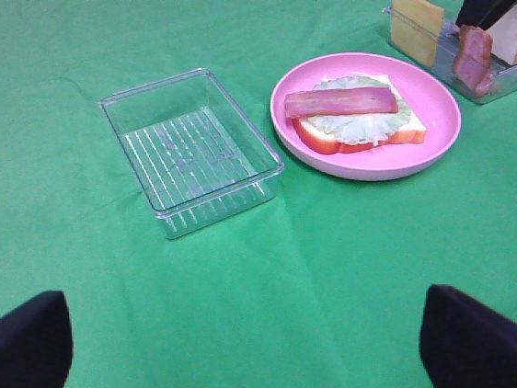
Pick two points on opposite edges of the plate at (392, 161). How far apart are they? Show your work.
Actual span ≈ 20.8 cm
Opposite edges: (271, 116), (460, 116)
Apparent span = 460 - 271 = 189 px
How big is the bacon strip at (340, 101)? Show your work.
Actual span ≈ 12.6 cm
Opposite edges: (286, 105), (396, 98)
Apparent span = sqrt((396 - 286)^2 + (105 - 98)^2) = 110 px
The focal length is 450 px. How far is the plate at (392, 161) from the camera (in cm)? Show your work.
Distance = focal length * actual span / apparent span = 450 * 20.8 / 189 = 49.5 cm
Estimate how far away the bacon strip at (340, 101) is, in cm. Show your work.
Distance = focal length * actual span / apparent span = 450 * 12.6 / 110 = 51.5 cm
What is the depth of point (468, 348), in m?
0.100
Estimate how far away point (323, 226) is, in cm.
44.6
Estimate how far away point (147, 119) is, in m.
0.546
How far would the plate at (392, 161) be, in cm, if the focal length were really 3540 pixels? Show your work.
Distance = focal length * actual span / apparent span = 3540 * 20.8 / 189 = 389.6 cm
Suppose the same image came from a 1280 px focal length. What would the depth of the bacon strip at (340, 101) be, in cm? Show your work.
Distance = focal length * actual span / apparent span = 1280 * 12.6 / 110 = 146.6 cm
